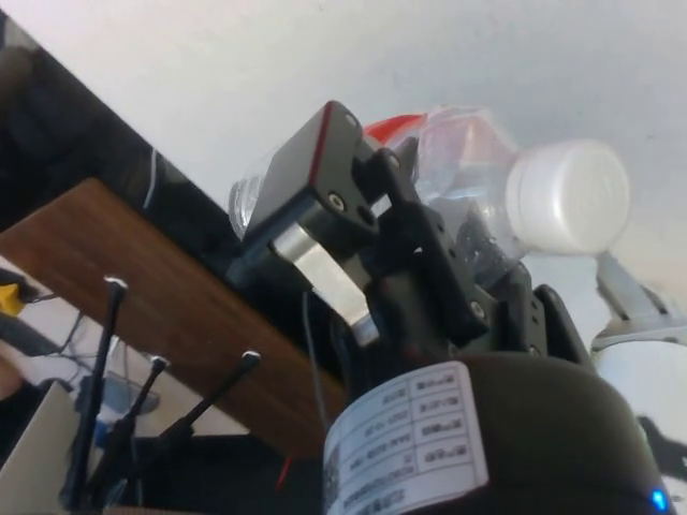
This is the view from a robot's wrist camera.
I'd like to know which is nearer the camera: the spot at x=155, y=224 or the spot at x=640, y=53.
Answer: The spot at x=640, y=53.
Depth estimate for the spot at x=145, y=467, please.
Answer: 106.3 cm.
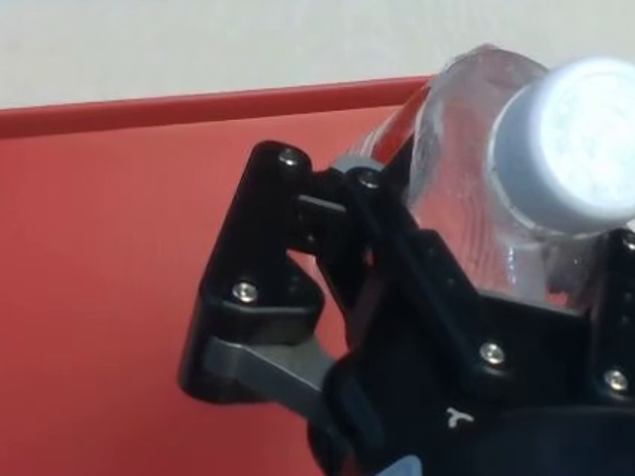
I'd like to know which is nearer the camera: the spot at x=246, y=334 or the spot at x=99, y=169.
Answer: The spot at x=246, y=334.
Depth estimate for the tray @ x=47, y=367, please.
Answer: 43.0 cm.
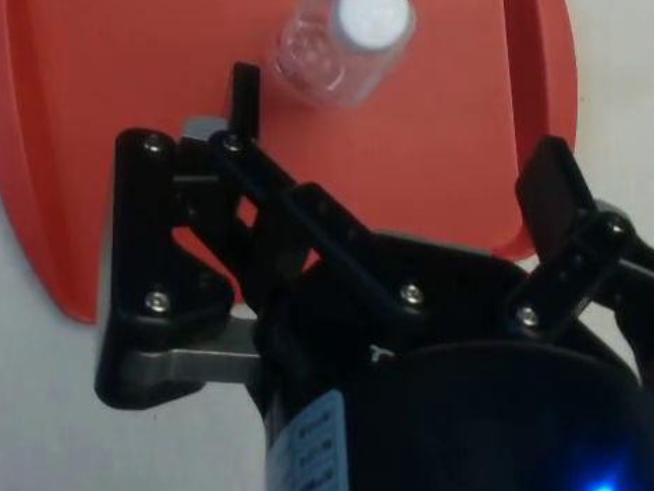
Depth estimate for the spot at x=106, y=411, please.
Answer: 59.6 cm.
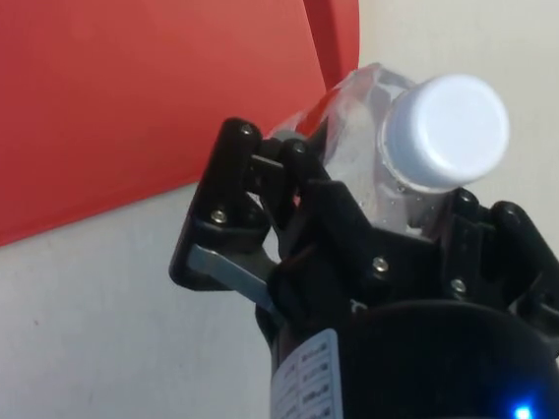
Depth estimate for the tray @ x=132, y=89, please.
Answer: 45.5 cm.
